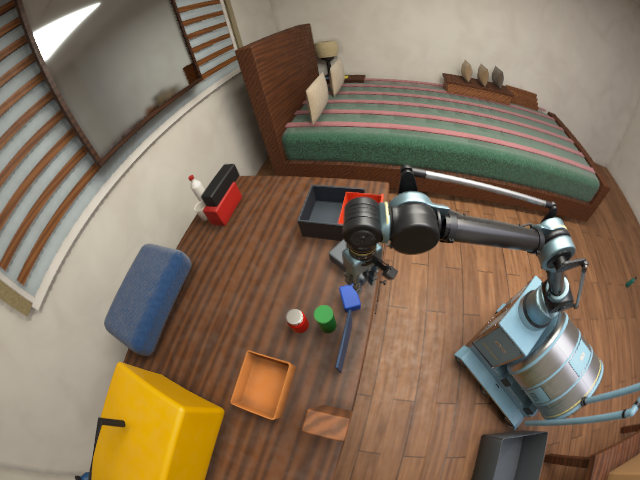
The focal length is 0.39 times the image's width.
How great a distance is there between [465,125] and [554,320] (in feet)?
5.898

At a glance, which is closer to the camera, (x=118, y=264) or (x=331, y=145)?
(x=118, y=264)

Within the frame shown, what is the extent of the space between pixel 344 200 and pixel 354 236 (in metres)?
0.631

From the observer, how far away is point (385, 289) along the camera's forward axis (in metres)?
1.706

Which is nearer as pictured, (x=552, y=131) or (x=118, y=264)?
(x=118, y=264)

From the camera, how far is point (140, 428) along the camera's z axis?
0.437 m

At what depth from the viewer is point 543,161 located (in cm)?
145.5

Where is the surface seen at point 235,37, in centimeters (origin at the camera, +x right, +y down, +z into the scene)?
(-82.1, -196.8, 173.2)

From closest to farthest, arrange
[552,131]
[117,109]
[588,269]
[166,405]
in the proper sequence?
[166,405] < [117,109] < [588,269] < [552,131]

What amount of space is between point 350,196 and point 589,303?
2.409 metres

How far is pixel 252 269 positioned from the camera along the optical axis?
3.389 feet

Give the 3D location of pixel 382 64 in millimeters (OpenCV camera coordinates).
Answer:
(810, -2276, 2570)

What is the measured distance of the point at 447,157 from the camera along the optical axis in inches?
69.25

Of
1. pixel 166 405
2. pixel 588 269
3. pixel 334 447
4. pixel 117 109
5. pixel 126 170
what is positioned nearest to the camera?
pixel 166 405

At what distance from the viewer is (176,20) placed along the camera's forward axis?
3.197 feet

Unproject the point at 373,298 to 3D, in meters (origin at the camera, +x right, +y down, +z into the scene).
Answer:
(0.198, 0.216, 0.881)

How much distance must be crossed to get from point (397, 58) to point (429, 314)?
2.973 m

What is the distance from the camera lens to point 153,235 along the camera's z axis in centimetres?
146.5

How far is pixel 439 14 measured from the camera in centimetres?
177.7

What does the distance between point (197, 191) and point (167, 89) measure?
0.750m

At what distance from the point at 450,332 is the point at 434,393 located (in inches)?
16.89

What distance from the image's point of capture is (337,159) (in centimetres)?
210.5

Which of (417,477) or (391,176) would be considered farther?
(391,176)
